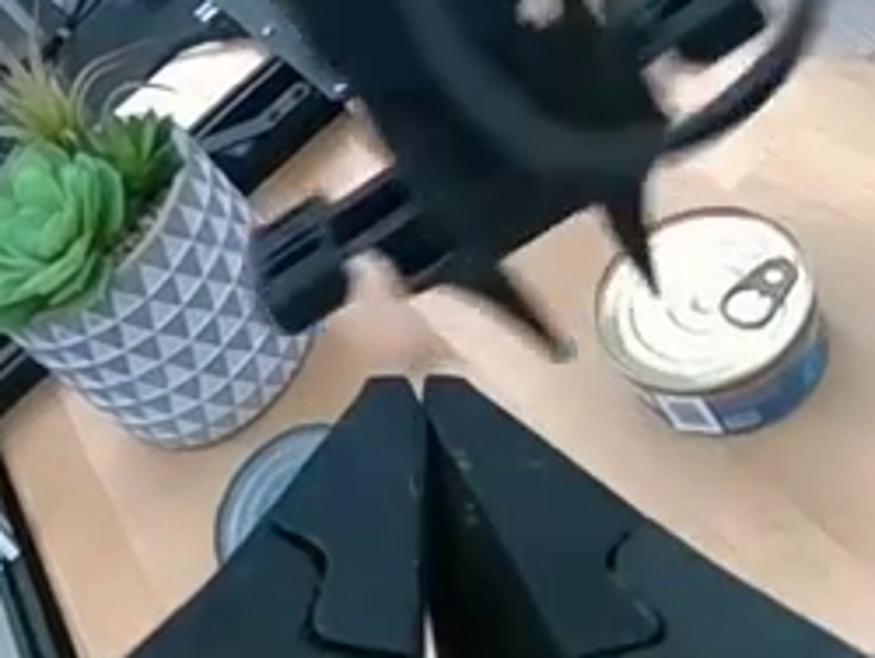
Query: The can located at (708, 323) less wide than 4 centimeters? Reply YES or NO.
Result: NO
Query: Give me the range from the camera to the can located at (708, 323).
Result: It's 43.3 centimeters away.
